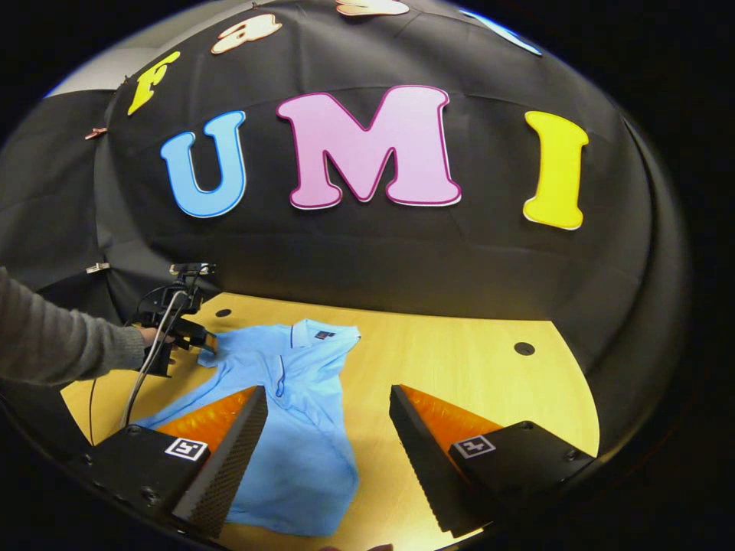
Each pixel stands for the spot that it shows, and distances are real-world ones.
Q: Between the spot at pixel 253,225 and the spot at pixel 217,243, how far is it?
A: around 16.9cm
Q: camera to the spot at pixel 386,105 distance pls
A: around 37.3cm
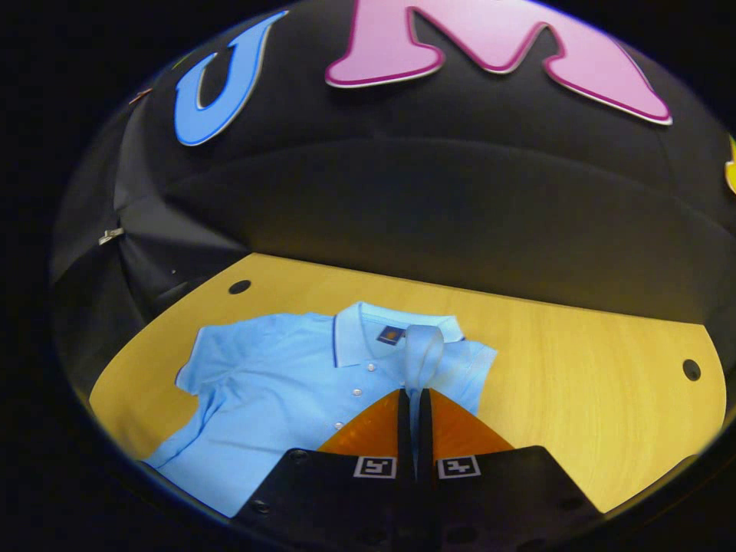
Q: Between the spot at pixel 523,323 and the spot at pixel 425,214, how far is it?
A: around 20.5cm
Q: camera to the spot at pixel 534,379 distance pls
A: around 18.6cm
